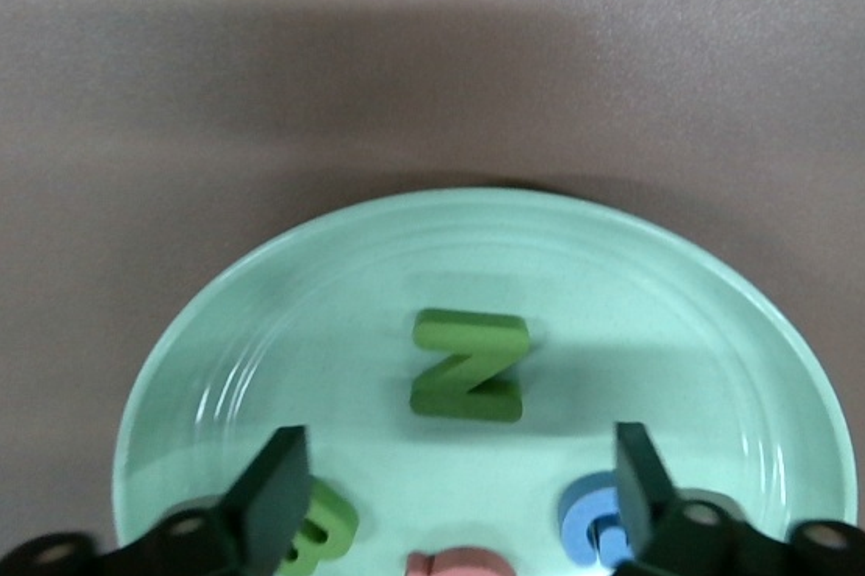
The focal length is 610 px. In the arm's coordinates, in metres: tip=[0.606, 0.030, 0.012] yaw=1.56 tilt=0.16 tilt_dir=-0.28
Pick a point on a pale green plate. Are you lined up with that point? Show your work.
Pale green plate: pixel (650, 335)
Going straight down, the gripper lands at: (463, 427)
Offset right in the picture ≈ 0.053 m
Offset up in the picture ≈ 0.026 m
Picture right, in the arm's axes = (cos(yaw), sin(yaw)) = (cos(1.56), sin(1.56)) = (0.011, 1.000)
Picture up, in the arm's axes = (-sin(yaw), cos(yaw)) = (-1.000, 0.011)
Move = offset right × picture right + offset up × picture up = 0.053 × (0.011, 1.000) + 0.026 × (-1.000, 0.011) = (-0.025, 0.053) m
Goal = tip + move = (0.606, 0.030) + (-0.025, 0.053) = (0.581, 0.083) m
Length of the move = √((-0.025)² + 0.053²) = 0.059 m
Lined up (within 0.02 m)? 0.059 ≥ 0.02, so no
